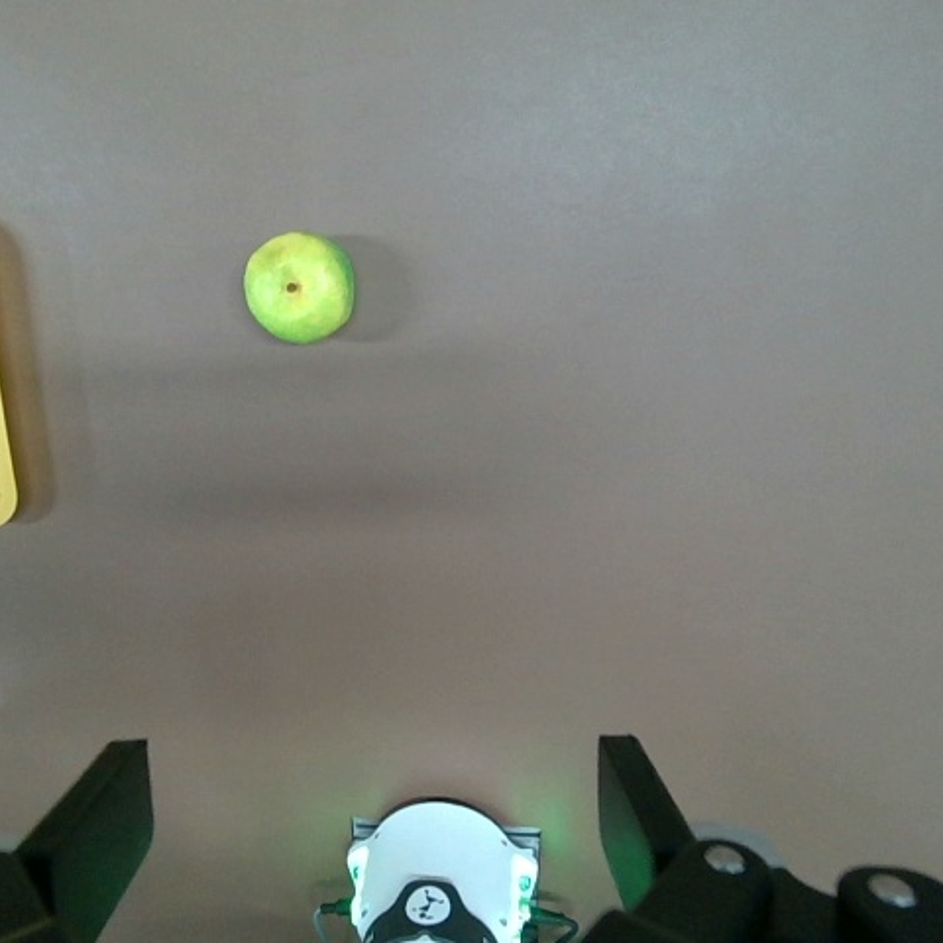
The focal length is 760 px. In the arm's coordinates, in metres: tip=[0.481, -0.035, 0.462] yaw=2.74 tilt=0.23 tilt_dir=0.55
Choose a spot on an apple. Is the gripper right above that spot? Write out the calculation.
Apple: pixel (301, 287)
Spot straight below the gripper: (483, 377)
Offset right in the picture ≈ -0.124 m
Offset up in the picture ≈ 0.074 m
Picture right, in the arm's axes = (cos(yaw), sin(yaw)) = (cos(2.74), sin(2.74)) = (-0.920, 0.391)
Picture up, in the arm's axes = (-sin(yaw), cos(yaw)) = (-0.391, -0.920)
Move = offset right * picture right + offset up * picture up = -0.124 * (-0.920, 0.391) + 0.074 * (-0.391, -0.920) = (0.085, -0.117) m
New position = tip + move = (0.481, -0.035) + (0.085, -0.117) = (0.566, -0.152) m
Length of the move = sqrt(0.085^2 + (-0.117)^2) = 0.145 m
Lined up (within 0.02 m)? 0.145 >= 0.02, so no
